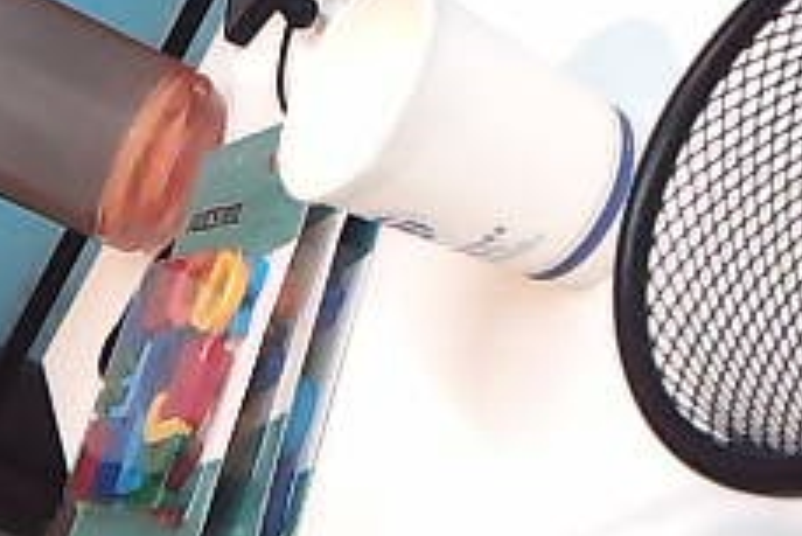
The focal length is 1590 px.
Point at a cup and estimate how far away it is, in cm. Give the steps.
Position in the image: (425, 124)
Edge pixels: (424, 237), (495, 28)
Size in pixels = sqrt((495 - 424)^2 + (237 - 28)^2) = 221 px
Real size ≈ 5.9 cm
Depth = focal length * real size / size in pixels = 1590 * 5.9 / 221 = 42.4 cm
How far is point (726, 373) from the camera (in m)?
0.25
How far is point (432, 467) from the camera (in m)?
0.48
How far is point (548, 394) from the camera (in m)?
0.44
